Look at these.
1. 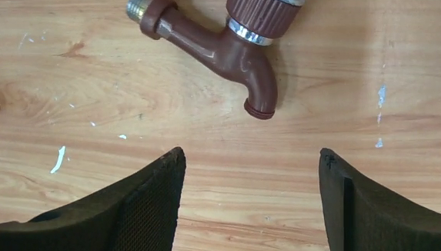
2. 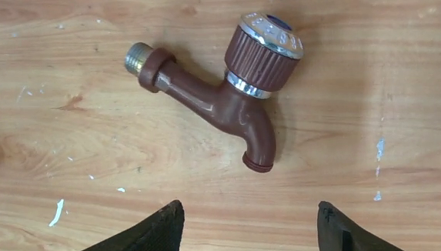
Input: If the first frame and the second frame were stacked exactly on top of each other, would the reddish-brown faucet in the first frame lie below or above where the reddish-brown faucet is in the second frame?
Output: Above.
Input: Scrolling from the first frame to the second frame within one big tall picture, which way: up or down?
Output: Up.
